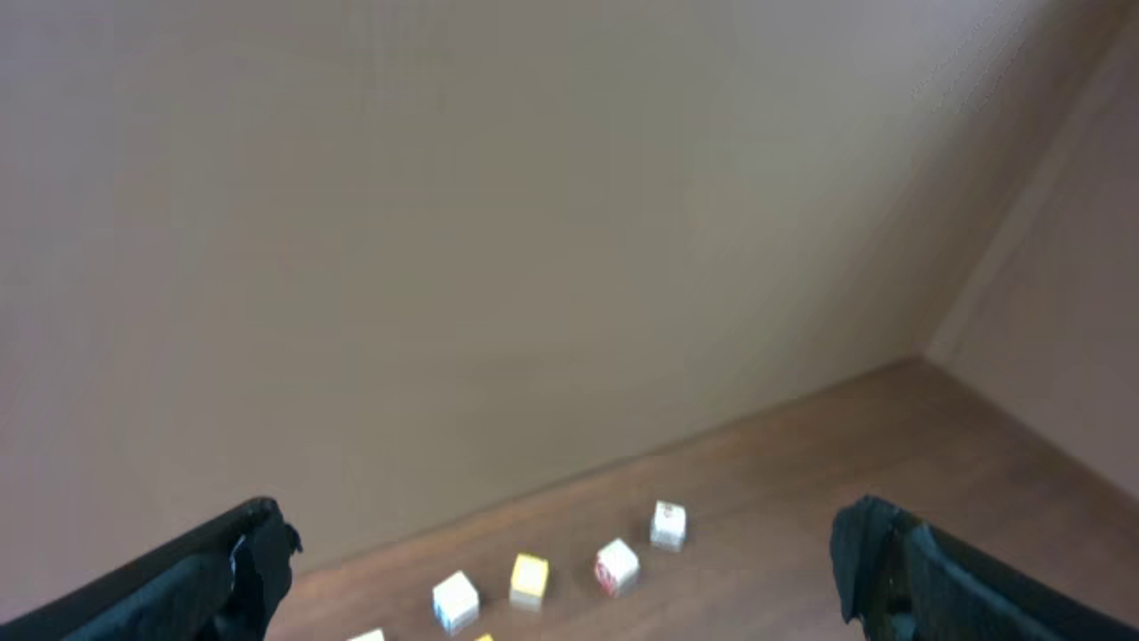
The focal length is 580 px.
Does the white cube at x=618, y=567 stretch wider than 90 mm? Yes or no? no
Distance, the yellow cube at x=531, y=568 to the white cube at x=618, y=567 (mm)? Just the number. 83
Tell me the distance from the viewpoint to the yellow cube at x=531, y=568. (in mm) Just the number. 537
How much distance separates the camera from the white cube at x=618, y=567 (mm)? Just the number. 547
